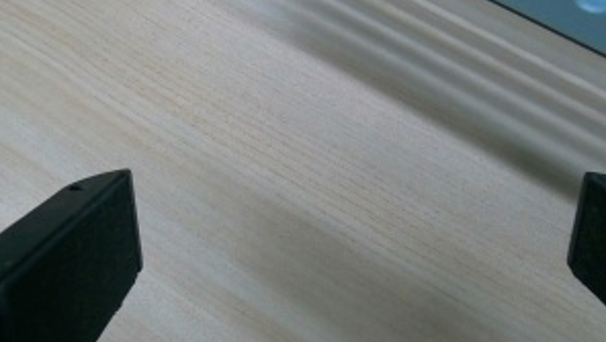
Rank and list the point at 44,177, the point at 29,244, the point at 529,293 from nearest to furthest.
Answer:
1. the point at 29,244
2. the point at 529,293
3. the point at 44,177

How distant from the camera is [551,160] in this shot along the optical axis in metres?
0.13

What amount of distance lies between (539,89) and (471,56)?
0.075 ft

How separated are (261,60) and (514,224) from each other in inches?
3.69

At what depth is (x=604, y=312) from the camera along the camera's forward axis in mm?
121

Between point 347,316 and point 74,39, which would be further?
point 74,39

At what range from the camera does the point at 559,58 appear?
137 millimetres

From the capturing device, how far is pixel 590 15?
0.12 meters

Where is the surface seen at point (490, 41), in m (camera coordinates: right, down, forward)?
(0.060, -0.042, 0.140)

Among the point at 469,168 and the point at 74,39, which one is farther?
the point at 74,39

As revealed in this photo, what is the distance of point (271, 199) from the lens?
0.14m

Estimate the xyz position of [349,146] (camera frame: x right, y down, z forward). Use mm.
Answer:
(14, -8, 138)

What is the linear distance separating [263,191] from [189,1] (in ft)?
0.24

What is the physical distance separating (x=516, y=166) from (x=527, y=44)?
41mm

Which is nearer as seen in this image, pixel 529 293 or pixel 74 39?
pixel 529 293

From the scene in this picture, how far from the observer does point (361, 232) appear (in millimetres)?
132

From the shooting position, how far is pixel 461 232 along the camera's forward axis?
0.13 meters

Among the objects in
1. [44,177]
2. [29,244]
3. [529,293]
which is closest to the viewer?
[29,244]

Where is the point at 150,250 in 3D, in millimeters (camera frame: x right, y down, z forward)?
(-46, 24, 137)

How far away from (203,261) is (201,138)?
3.8 centimetres

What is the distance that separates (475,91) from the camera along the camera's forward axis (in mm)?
137

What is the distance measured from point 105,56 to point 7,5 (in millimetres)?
46

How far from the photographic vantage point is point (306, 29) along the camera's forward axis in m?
0.15
